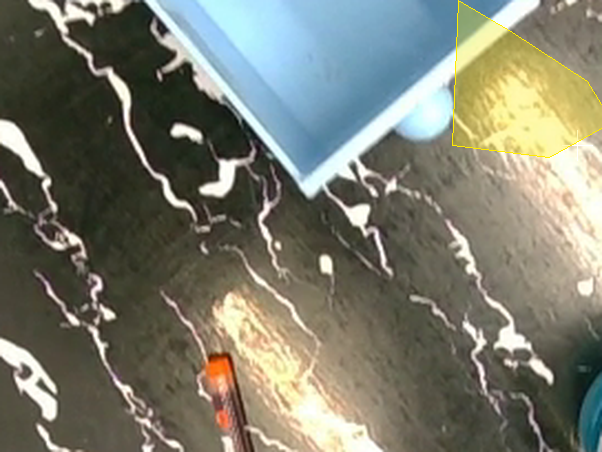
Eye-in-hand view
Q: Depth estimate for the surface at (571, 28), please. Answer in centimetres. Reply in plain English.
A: 30.3 cm.
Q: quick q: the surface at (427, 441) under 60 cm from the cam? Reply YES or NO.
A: YES.
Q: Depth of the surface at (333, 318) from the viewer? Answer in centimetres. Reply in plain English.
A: About 31.8 cm from the camera.
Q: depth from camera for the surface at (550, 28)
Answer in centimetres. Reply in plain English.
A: Approximately 30.4 cm.
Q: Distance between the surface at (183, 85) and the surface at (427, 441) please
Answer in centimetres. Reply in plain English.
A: Straight line: 15.8 cm.
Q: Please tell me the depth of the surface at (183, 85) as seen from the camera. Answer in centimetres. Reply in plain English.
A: The camera is 31.2 cm from the surface at (183, 85).
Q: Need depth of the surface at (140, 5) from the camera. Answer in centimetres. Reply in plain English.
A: Around 30.9 cm.
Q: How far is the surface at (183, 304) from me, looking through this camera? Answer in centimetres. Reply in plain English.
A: I'd estimate 32.0 cm.
